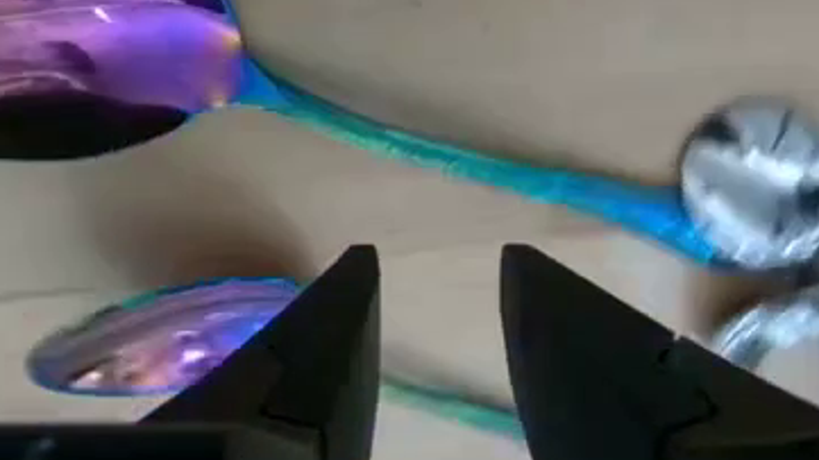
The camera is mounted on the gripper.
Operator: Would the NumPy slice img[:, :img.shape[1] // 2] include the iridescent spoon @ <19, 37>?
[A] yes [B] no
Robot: A
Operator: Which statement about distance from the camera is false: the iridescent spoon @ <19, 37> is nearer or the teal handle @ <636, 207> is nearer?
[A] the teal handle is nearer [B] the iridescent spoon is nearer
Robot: A
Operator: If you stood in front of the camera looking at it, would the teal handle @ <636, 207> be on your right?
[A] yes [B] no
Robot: B
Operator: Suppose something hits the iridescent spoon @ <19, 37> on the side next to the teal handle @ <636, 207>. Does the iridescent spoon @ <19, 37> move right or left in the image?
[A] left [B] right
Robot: A
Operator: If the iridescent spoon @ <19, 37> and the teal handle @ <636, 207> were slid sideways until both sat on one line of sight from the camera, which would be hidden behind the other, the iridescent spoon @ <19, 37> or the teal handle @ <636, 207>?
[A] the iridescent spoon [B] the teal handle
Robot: B
